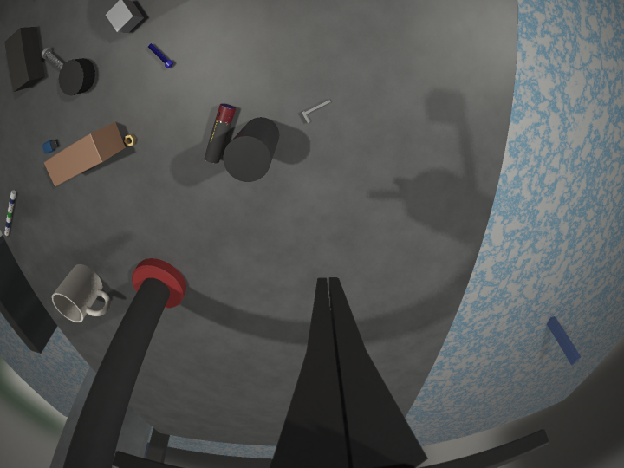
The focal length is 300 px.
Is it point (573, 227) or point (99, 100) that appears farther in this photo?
point (573, 227)

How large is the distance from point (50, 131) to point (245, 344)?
1.581 feet

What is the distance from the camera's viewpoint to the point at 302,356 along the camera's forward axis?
1.748 ft

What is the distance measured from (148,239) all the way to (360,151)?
31.4 cm

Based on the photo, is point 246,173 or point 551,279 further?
point 551,279

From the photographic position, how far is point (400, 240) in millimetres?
391

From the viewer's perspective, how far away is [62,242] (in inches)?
15.00

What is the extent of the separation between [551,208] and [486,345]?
1161mm

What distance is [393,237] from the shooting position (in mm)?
388

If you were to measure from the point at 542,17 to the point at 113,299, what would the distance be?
169.5 centimetres

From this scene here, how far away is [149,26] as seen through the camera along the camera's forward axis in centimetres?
23.2

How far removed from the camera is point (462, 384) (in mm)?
2180

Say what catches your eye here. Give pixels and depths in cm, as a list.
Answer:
- battery (219, 133): 29.0 cm
- hex key (313, 109): 29.3 cm
- nut (127, 139): 30.0 cm
- bolt (161, 56): 24.8 cm
- block (124, 16): 20.3 cm
- cap (76, 76): 23.1 cm

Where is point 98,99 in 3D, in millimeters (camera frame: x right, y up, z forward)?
(-262, 165, 270)

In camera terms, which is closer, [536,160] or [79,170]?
[79,170]

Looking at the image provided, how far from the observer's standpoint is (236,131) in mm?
307

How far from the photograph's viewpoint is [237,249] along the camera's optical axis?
0.393 m

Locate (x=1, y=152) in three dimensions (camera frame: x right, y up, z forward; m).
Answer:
(-0.519, 0.135, 0.283)
